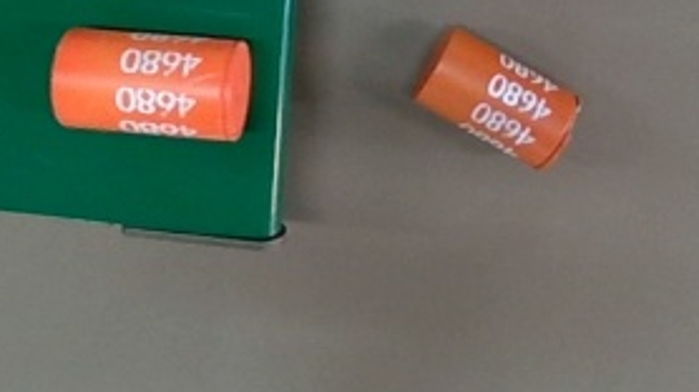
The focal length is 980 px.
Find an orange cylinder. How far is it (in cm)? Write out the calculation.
Pixel: (139, 84)
Opposite edges: (51, 76), (249, 92)
Size in pixels = √((249 - 51)² + (92 - 76)²) = 199 px
True size ≈ 9.0 cm
Distance = focal length · true size / size in pixels = 980 · 9.0 / 199 = 44.3 cm
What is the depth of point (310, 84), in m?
0.543
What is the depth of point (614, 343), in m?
0.589
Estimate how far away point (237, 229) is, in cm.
49.8
